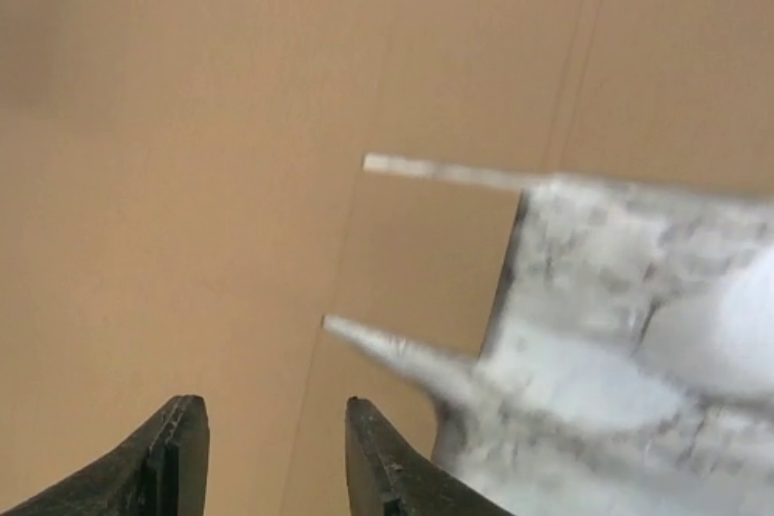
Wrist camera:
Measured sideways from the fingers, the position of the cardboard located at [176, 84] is 0.04 meters to the left.
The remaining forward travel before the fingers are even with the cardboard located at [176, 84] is 0.18 meters.
